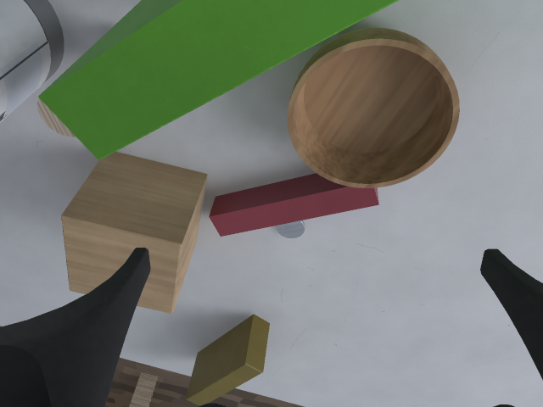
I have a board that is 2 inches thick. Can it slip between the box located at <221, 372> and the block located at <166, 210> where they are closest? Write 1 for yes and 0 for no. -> 1
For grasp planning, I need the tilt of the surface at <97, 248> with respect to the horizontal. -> 0 deg
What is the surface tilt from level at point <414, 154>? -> 82 deg
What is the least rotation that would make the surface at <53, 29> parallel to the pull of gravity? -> 0 deg
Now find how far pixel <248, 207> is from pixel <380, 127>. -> 3 inches
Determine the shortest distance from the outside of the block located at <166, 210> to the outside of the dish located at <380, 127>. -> 3 inches
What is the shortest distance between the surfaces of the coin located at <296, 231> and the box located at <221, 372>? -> 4 inches
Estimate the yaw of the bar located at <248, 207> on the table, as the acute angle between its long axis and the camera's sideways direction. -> 21 deg
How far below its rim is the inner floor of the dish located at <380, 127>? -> 1 inch
